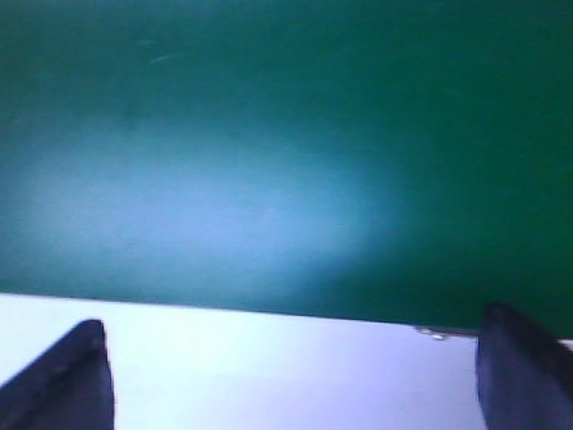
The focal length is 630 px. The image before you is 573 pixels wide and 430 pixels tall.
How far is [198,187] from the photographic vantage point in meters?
0.26

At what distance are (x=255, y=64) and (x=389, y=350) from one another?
153 millimetres

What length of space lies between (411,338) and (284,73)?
0.472ft

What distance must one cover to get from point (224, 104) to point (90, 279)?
91 millimetres

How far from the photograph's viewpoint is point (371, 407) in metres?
0.31

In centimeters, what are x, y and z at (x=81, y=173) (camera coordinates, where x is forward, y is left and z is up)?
(26.5, 8.6, 1.8)

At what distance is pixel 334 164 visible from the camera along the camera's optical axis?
10.07 inches

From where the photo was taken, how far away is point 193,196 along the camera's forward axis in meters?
0.26

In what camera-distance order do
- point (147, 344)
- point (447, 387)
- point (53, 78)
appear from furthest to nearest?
1. point (147, 344)
2. point (447, 387)
3. point (53, 78)

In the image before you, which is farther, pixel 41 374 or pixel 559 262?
pixel 559 262

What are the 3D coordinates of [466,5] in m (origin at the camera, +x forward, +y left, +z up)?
(0.256, -0.074, 0.086)

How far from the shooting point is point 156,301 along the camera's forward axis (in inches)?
10.15

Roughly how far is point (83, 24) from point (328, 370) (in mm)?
197

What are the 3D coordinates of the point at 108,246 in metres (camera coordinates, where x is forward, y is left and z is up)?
(0.261, 0.074, -0.013)

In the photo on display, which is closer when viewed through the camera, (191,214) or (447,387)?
(191,214)

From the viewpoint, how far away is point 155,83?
0.870 feet

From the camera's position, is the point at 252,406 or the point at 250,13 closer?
the point at 250,13

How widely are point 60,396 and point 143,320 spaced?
9.60 inches

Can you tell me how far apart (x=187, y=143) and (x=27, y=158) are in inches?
2.70

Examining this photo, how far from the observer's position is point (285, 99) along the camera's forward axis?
10.23 inches

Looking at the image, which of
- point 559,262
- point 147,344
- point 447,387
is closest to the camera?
point 559,262

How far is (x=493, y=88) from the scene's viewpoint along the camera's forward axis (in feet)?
0.83

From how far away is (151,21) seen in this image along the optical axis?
26.8 cm
